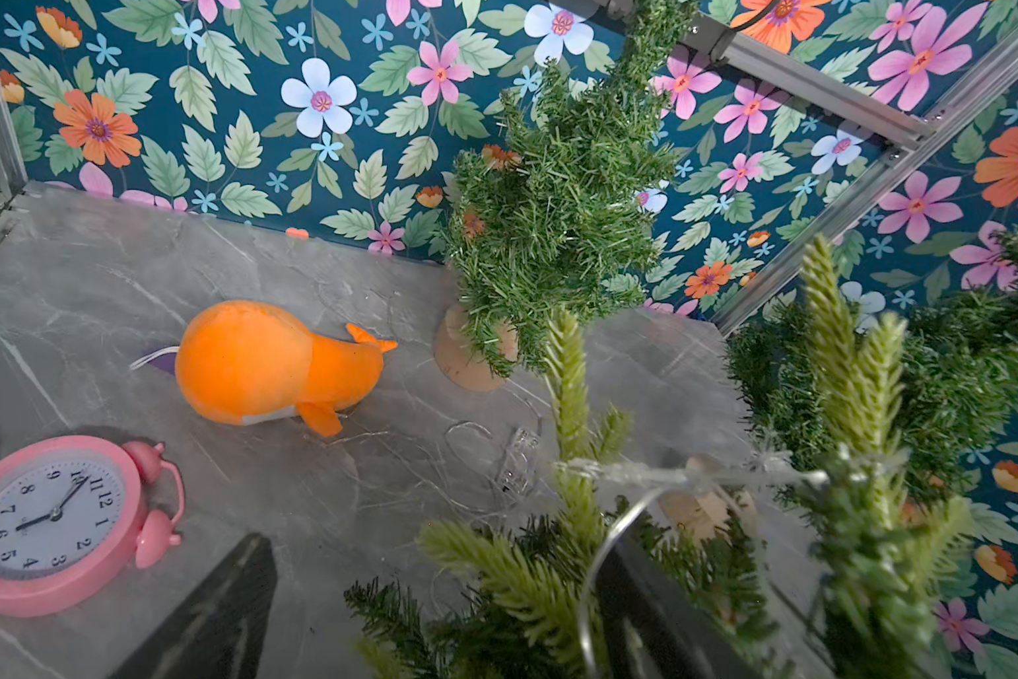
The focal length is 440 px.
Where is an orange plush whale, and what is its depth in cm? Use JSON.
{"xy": [255, 369], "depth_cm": 38.1}
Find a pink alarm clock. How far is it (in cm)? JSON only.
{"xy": [53, 520], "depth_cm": 31.1}
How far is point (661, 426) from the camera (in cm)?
64.2
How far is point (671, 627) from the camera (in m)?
0.069
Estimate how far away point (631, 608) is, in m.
0.079
